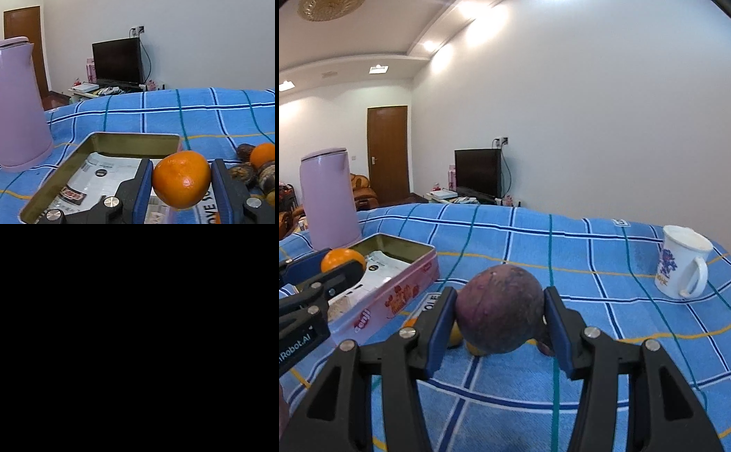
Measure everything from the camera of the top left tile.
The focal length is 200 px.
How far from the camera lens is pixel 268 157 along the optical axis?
0.690 feet

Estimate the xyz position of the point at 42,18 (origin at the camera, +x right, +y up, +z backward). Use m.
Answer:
(-2.253, 2.046, -3.760)

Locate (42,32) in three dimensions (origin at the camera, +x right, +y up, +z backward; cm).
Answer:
(-222.1, 173.7, -384.8)

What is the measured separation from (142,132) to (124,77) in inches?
65.93

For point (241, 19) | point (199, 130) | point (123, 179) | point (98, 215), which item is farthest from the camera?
point (241, 19)

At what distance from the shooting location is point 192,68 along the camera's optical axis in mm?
1561

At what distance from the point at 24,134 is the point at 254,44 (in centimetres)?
138.1

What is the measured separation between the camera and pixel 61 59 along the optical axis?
11.139ft

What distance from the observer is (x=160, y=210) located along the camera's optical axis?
0.21 m

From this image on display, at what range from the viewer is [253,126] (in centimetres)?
35.2

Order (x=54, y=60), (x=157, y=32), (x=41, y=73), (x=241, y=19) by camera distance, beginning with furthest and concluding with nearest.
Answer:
1. (x=41, y=73)
2. (x=54, y=60)
3. (x=157, y=32)
4. (x=241, y=19)

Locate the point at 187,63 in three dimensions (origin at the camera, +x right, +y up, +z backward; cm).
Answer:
(40.9, 40.5, -158.5)

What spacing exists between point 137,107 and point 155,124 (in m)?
0.06

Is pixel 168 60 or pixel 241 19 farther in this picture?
pixel 168 60

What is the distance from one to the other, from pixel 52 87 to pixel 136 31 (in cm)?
298.8

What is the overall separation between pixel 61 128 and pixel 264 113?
1.479ft

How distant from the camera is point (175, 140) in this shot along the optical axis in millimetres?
283

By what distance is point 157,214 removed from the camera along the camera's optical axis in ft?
0.67

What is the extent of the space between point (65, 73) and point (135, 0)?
2092 mm

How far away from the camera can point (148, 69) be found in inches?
75.25

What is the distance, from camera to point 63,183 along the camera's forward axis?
24.4cm

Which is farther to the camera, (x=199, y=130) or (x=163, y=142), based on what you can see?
(x=199, y=130)

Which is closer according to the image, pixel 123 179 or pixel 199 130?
pixel 123 179
